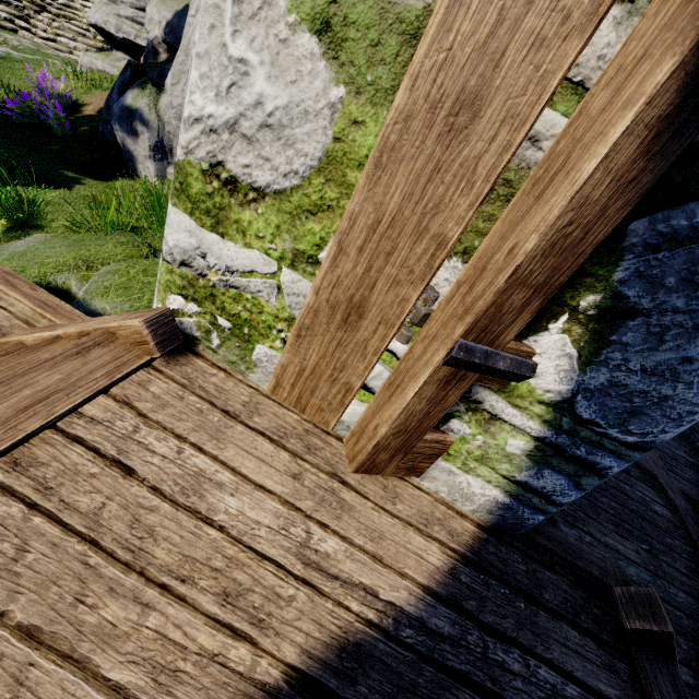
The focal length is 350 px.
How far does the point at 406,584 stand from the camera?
1426mm

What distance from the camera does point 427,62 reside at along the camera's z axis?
1.06m

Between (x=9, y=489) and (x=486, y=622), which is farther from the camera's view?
(x=486, y=622)

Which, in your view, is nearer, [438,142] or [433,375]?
[438,142]

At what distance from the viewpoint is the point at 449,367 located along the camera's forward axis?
1.32 meters

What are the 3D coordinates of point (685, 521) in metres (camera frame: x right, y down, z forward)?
(3.67, 1.88, 3.81)

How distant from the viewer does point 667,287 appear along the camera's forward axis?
1147mm

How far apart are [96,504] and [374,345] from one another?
1161 millimetres

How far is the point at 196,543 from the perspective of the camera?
1211 millimetres

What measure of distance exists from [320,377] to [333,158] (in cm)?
95

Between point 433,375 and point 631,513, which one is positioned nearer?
point 433,375

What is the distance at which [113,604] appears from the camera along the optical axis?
1.01 metres

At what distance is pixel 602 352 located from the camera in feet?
4.26

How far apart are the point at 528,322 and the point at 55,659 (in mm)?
1742

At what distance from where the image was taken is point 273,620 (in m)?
1.14

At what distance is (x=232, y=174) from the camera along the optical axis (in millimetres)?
1402

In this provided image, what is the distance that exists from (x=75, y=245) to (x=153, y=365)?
355 cm

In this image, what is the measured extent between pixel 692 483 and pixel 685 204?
5.74 meters

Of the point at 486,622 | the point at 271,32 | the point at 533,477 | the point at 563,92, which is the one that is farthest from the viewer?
the point at 533,477

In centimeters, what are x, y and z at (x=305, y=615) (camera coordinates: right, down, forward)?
(-15, 91, 119)

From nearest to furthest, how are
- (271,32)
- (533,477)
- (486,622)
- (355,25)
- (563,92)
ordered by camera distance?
(563,92) → (355,25) → (271,32) → (486,622) → (533,477)

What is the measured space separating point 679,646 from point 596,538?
75 centimetres

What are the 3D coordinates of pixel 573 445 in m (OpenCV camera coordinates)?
(0.97, 0.41, 1.51)
